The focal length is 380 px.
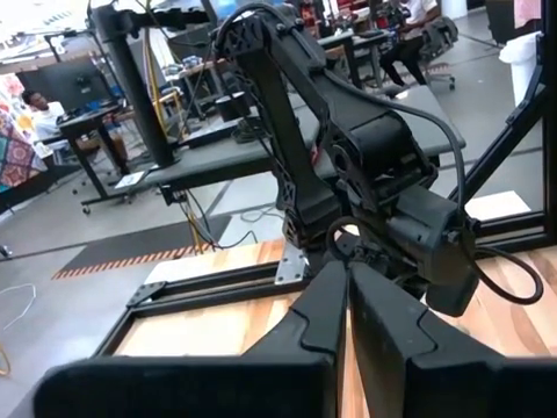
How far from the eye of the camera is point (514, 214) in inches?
22.30

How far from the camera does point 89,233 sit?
3771 mm

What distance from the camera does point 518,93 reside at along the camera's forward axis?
9.387 feet

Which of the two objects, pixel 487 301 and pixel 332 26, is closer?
pixel 487 301

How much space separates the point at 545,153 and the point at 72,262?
138.87 inches

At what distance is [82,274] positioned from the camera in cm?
300.6

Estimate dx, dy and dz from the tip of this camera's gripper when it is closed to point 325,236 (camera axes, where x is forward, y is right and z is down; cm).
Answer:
(45.6, 5.1, 2.1)

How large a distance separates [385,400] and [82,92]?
14.344ft

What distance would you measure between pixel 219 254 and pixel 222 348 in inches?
10.87

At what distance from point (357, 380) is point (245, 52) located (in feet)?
1.382

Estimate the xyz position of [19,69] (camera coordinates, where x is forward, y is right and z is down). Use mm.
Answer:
(5046, -3262, -1767)

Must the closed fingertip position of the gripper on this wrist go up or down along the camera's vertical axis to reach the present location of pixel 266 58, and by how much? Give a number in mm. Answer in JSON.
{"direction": "up", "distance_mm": 216}

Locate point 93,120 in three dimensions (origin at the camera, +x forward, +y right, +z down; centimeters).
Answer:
(376.1, -176.1, -84.9)

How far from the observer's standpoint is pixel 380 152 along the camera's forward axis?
0.341 m

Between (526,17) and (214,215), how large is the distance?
3.669 metres

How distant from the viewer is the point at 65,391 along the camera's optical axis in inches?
1.47

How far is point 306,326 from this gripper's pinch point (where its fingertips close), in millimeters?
44

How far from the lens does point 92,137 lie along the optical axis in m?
4.527

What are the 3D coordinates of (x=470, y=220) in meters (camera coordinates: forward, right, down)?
(0.318, 0.170, 0.010)

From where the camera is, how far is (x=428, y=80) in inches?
165.10

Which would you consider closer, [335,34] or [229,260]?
[229,260]

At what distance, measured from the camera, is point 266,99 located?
0.504m

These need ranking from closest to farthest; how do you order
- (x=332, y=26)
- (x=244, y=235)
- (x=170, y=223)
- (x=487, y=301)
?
(x=487, y=301)
(x=244, y=235)
(x=170, y=223)
(x=332, y=26)

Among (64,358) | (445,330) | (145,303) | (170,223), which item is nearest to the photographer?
(445,330)

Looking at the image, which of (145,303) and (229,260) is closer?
(145,303)

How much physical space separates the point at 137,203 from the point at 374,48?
2.859 meters

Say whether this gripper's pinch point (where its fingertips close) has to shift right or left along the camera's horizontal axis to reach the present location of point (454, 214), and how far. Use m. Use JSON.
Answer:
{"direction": "right", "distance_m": 0.129}
